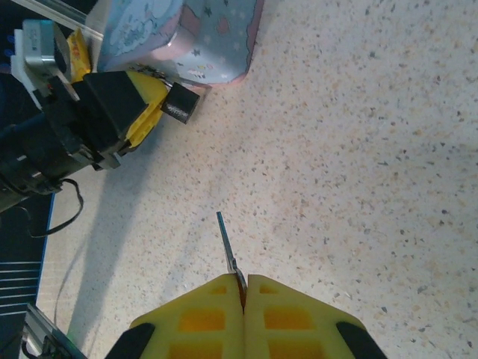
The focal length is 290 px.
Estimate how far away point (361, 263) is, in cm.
15.9
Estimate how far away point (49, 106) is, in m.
0.217
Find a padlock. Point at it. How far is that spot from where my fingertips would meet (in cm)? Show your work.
Where the fingertips would meet: pixel (244, 291), depth ≈ 9.3 cm
Padlock: pixel (181, 108), depth ≈ 28.1 cm
Forward = object depth - fingertip depth = 28.1 - 9.3 = 18.8 cm
Right of the fingertips ≈ -5.8 cm
Down from the fingertips ≈ -10.6 cm
Straight-line distance = √(forward² + right² + down²) = √(18.8² + (-5.8)² + (-10.6)²) = 22.3 cm
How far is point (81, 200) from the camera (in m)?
0.515
